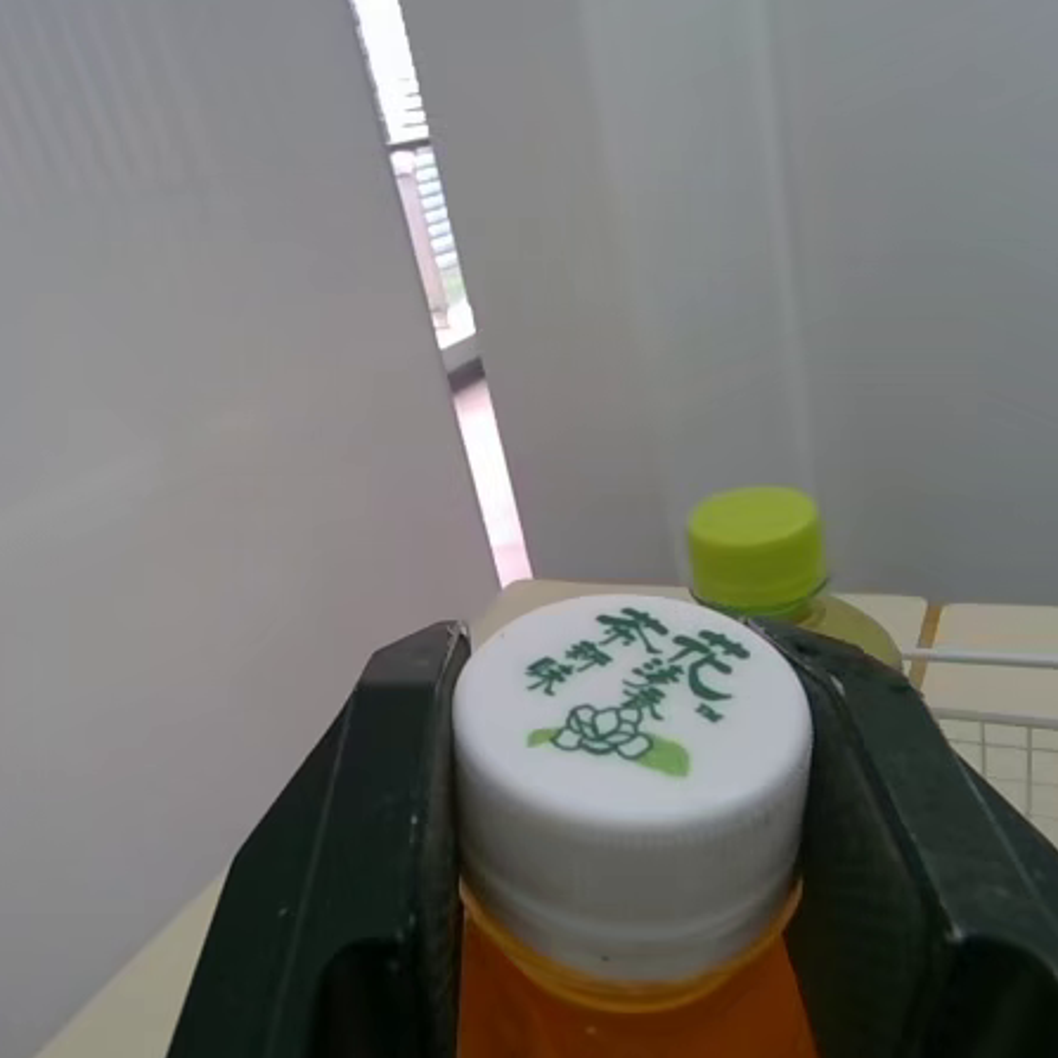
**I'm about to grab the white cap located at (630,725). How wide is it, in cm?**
2.7 centimeters.

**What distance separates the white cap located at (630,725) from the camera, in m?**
0.076 meters.

